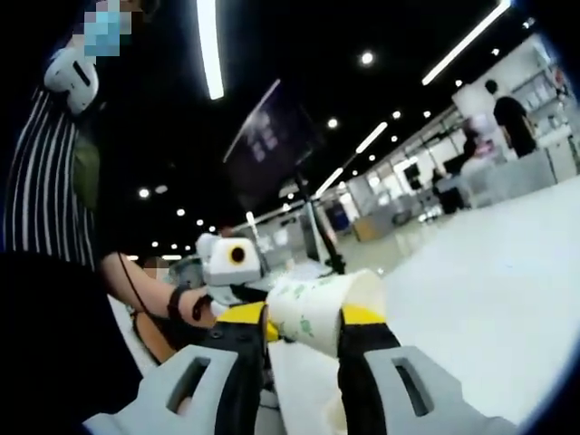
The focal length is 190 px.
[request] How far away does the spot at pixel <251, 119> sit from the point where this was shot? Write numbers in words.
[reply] seventy-three centimetres
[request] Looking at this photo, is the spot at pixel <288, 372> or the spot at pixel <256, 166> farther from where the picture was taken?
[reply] the spot at pixel <256, 166>
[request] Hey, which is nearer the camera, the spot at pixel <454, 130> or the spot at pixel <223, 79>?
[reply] the spot at pixel <223, 79>
